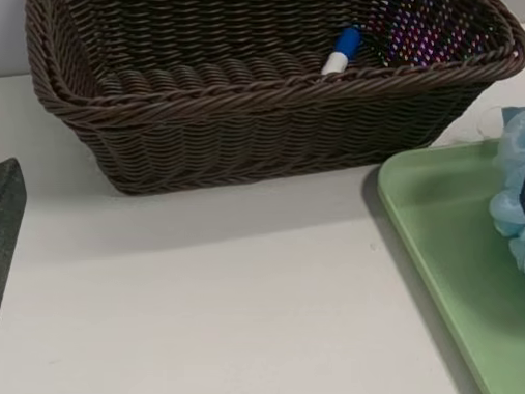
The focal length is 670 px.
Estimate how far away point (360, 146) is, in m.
0.437
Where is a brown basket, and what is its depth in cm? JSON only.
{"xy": [184, 22], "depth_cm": 52.3}
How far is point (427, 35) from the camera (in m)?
0.487
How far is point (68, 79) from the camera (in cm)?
43.7
